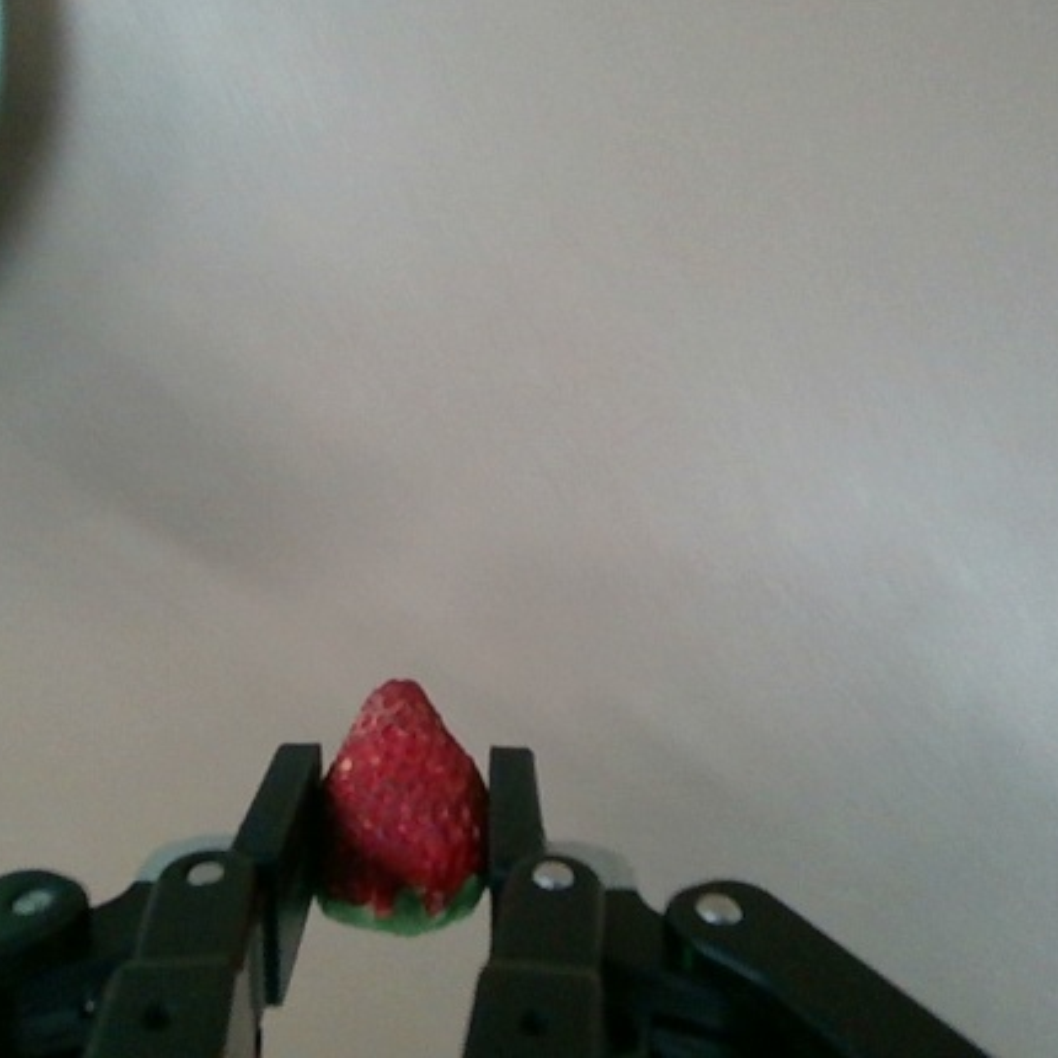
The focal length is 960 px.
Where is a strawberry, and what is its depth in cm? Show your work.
Pixel: (402, 788)
Opposite edges: (401, 933), (409, 682)
Span in the image = √((409 - 401)² + (933 - 682)²) = 251 px
Physical span ≈ 3.8 cm
Distance = focal length × physical span / span in the image = 960 × 3.8 / 251 = 14.5 cm
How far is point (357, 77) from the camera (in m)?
0.267
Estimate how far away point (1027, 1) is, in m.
0.255
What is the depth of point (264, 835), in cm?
13.0
